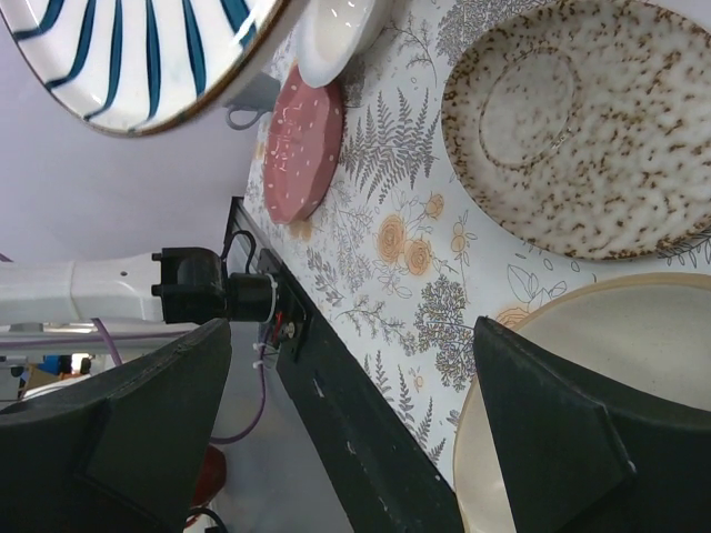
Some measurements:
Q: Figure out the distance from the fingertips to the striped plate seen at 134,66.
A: 11.3 centimetres
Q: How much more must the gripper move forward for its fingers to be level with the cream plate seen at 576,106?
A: 12.1 centimetres
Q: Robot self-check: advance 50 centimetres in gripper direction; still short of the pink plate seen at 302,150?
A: no
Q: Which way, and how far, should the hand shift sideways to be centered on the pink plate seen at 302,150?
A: left 6.4 centimetres
